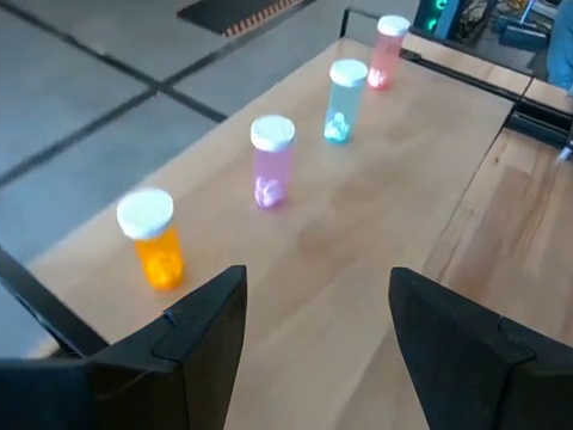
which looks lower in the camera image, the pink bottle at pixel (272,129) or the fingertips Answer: The fingertips
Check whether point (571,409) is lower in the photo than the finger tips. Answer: Yes
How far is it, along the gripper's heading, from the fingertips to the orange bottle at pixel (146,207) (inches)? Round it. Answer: ~3 in
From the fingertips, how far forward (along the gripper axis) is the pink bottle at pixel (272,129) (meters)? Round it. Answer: ~0.14 m
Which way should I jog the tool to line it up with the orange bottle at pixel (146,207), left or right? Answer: Left
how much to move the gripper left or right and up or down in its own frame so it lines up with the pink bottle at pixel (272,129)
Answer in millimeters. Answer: 21 mm to the left, then 26 mm up
